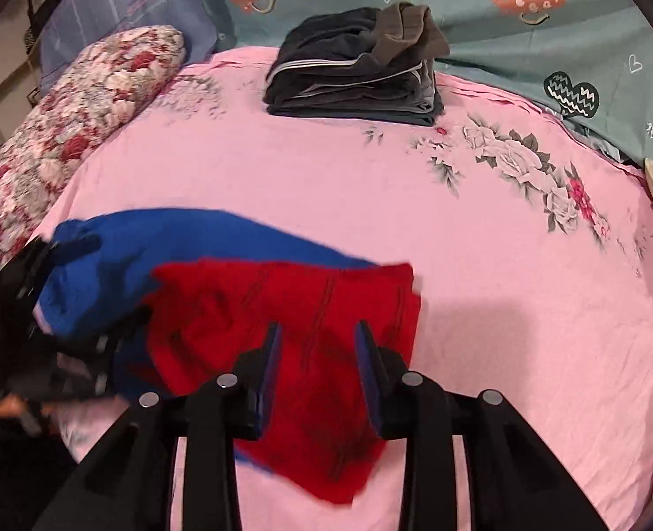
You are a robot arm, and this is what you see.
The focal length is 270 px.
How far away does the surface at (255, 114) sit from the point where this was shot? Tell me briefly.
About 36.9 cm from the camera.
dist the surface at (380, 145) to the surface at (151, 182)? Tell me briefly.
Close to 31.8 cm.
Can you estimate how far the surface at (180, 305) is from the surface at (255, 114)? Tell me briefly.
~32.4 cm
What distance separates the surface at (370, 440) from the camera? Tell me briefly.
Roughly 14.0 cm.
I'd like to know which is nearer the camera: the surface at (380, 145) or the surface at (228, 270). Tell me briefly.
Closer: the surface at (228, 270)
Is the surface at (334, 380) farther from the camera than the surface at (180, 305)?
No
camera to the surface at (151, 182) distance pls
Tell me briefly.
31.7 cm from the camera.
